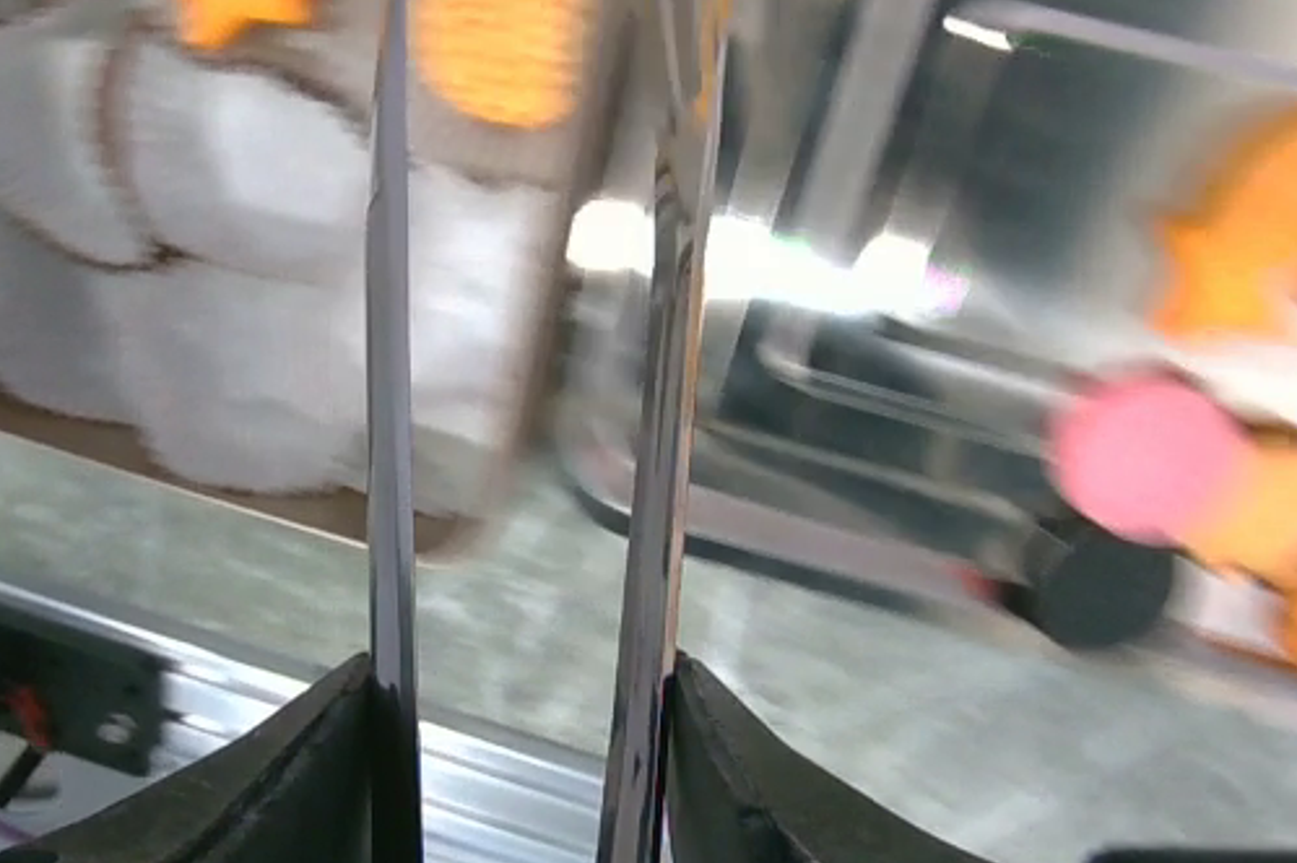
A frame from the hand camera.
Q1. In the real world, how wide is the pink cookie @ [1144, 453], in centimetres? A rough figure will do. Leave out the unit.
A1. 5

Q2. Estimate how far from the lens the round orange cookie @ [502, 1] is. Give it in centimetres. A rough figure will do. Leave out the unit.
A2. 26

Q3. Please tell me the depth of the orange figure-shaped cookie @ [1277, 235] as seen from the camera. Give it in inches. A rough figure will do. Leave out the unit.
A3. 10

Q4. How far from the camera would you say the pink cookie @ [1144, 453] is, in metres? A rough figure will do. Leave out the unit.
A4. 0.29

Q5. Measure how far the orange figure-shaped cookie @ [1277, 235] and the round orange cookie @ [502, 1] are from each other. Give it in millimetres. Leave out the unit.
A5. 202

